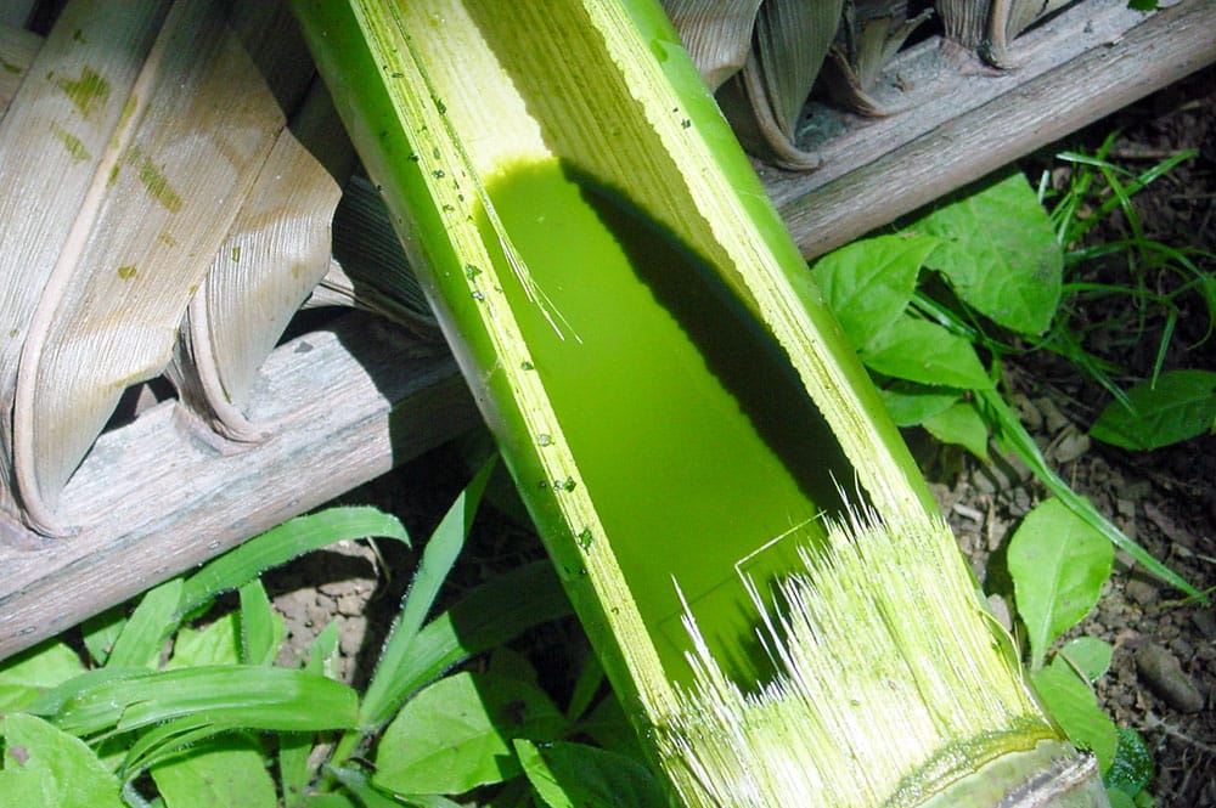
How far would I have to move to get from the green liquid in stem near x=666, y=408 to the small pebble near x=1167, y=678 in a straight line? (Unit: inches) 7.2 in
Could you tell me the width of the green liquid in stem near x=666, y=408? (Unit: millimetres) 69 mm
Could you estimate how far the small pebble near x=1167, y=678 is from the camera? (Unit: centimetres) 45.7 cm
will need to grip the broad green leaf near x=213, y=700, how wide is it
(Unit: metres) 0.015 m
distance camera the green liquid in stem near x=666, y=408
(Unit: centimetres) 37.9 cm
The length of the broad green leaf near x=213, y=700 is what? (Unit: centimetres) 8.0 cm
